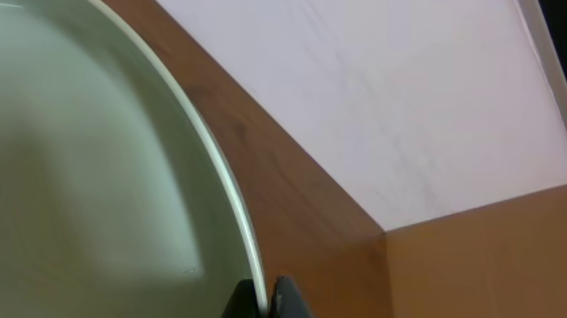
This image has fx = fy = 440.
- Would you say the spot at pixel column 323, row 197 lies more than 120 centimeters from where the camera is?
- No
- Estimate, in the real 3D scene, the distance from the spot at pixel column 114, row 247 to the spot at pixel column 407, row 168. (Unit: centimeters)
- Approximately 70.4 centimeters.
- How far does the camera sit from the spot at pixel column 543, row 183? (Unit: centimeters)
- I'd estimate 77.4 centimeters.
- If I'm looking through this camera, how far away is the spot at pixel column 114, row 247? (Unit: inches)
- Around 4.4 inches.
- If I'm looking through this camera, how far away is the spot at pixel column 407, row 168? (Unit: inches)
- Close to 30.2 inches.
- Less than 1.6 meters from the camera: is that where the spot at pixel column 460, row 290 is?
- Yes
